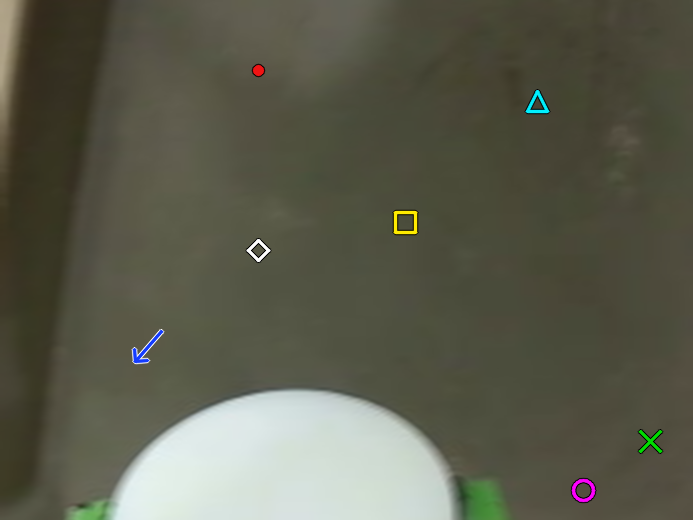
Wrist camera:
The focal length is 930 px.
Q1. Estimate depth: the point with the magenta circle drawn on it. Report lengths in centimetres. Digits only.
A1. 30.2

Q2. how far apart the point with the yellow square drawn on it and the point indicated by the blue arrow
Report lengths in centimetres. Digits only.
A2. 11.1

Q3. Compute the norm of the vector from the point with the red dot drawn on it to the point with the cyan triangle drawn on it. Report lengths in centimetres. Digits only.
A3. 8.1

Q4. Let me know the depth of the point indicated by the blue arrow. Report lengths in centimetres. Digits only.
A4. 32.0

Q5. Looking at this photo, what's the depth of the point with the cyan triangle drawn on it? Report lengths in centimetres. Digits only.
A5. 25.6

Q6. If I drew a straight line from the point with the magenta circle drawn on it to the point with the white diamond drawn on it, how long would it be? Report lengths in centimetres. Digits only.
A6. 13.5

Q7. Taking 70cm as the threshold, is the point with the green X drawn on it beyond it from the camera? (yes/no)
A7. No.

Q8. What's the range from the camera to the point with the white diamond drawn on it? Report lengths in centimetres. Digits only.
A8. 29.3

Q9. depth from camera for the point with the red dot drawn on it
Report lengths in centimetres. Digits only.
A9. 27.0

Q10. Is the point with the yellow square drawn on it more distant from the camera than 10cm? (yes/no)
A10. Yes.

